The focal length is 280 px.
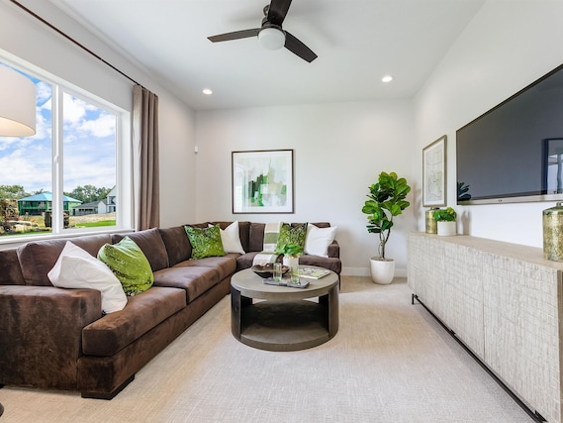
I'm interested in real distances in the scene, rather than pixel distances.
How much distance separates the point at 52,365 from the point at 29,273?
644 millimetres

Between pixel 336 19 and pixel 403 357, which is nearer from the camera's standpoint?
pixel 403 357

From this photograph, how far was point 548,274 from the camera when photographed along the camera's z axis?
120cm

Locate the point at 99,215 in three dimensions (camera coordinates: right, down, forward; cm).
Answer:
(-210, 5, 325)

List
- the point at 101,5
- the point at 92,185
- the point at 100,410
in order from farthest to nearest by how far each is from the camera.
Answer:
1. the point at 92,185
2. the point at 101,5
3. the point at 100,410

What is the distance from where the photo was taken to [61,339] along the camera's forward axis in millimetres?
1677

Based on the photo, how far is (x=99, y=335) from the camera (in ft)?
5.43

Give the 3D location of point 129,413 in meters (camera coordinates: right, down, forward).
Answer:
(-0.83, 1.11, 1.54)

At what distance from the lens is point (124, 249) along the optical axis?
245 cm

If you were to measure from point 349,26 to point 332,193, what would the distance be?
8.31 feet

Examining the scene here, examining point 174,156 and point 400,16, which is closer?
point 400,16

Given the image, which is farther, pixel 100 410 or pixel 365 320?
pixel 365 320

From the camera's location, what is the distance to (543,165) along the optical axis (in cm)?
168

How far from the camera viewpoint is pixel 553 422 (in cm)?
118

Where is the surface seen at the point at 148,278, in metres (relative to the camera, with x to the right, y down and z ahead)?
(-1.17, 0.60, 2.48)

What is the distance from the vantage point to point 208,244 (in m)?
3.92

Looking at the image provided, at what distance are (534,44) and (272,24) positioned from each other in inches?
73.6

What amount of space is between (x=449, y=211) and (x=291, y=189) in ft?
8.51

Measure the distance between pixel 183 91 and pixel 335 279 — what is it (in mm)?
3573

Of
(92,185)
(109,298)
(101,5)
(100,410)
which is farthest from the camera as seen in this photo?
(92,185)

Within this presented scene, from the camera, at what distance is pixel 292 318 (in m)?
2.64

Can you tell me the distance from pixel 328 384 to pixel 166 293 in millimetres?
1414

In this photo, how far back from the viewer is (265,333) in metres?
2.35
